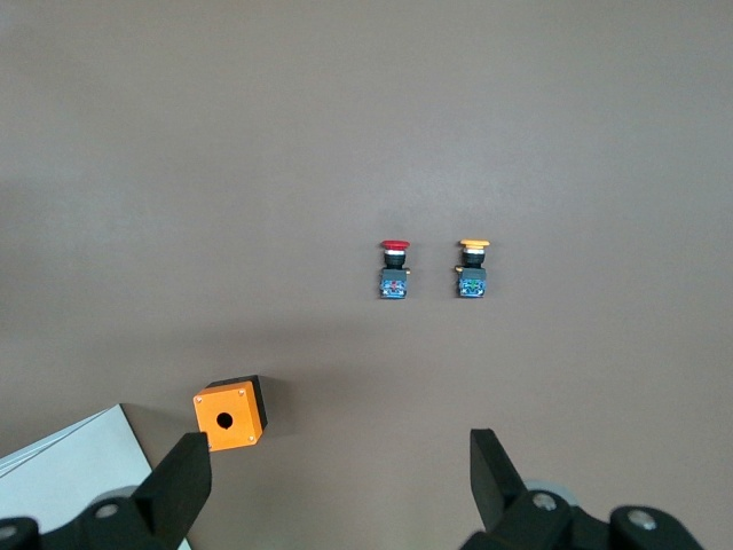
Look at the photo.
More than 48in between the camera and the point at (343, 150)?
No
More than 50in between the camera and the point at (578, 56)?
No
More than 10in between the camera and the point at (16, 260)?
Yes
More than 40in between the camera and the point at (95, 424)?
No
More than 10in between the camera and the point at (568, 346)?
Yes
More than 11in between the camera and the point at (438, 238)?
Yes
